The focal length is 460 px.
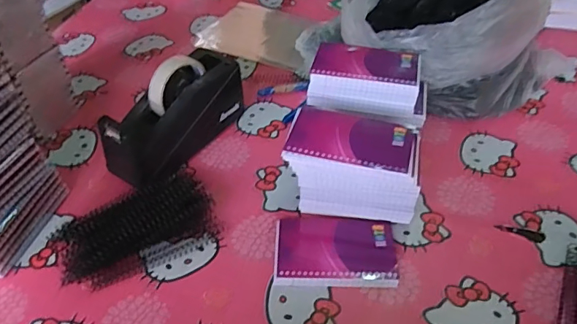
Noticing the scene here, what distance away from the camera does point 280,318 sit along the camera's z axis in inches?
18.35

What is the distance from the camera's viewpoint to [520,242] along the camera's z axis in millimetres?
525

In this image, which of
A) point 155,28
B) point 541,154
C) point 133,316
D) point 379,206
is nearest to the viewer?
point 133,316

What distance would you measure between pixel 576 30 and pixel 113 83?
0.840m

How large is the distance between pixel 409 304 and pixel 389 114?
0.229 meters

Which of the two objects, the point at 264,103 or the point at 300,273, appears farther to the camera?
the point at 264,103

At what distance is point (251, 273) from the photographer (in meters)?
0.505

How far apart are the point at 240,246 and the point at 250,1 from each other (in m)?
0.654

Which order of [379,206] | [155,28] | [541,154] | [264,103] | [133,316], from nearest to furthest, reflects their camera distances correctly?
1. [133,316]
2. [379,206]
3. [541,154]
4. [264,103]
5. [155,28]

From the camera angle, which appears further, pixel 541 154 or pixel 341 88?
pixel 541 154

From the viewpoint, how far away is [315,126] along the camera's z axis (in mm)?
518

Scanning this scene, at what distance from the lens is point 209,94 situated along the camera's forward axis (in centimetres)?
62.1

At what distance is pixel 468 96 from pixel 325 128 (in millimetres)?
271

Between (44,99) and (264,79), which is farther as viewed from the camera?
(264,79)

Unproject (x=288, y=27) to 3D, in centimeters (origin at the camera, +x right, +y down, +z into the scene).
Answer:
(0.1, -30.3, 103.7)

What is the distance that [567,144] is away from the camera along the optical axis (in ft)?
2.111

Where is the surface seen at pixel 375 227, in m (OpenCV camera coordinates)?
(0.101, 0.076, 0.540)

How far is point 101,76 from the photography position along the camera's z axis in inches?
31.19

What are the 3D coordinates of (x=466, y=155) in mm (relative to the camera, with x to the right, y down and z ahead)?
(243, -9, 630)

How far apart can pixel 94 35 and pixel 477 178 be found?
2.461 ft

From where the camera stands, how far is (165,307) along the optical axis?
18.87 inches

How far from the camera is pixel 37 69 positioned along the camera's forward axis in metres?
0.627

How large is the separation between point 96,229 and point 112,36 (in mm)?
513
